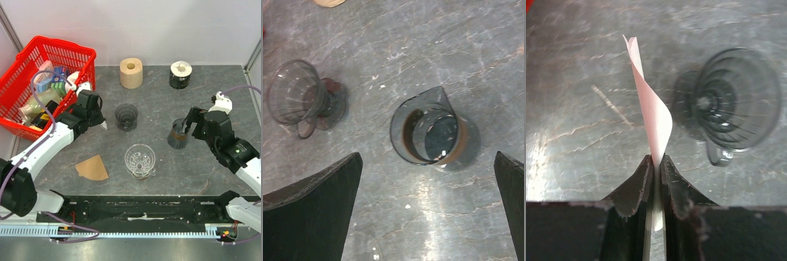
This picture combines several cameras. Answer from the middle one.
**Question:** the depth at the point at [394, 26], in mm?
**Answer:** approx. 423mm

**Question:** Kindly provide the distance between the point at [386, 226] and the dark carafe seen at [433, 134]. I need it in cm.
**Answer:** approx. 16.1cm

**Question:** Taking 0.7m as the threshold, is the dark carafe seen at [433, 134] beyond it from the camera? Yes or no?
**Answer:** no

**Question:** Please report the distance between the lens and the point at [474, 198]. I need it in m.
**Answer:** approx. 0.318m

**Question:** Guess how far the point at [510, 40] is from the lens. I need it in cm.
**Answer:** approx. 32.8cm

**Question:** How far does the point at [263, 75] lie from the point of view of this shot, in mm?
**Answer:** approx. 551mm

